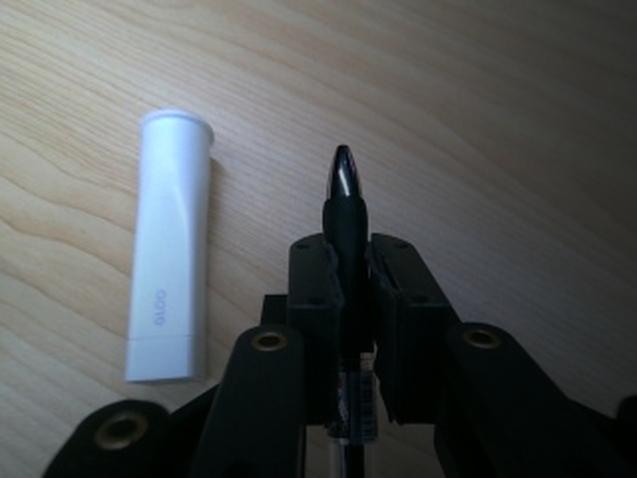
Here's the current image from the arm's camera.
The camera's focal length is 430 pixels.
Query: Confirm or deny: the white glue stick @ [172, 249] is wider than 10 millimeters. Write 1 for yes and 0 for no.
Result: 1
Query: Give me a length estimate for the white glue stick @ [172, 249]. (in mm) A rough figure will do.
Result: approx. 89 millimeters
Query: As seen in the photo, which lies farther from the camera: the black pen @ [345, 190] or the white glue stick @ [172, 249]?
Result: the white glue stick
